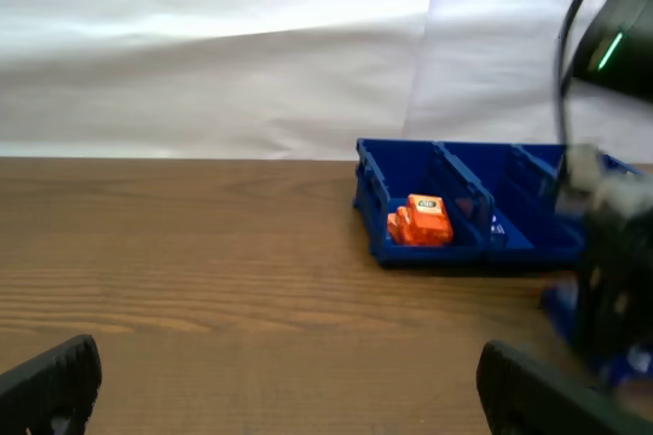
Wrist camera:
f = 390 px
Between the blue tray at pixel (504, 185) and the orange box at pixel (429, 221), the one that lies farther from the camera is the blue tray.
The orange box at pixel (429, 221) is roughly 3.7 centimeters across.
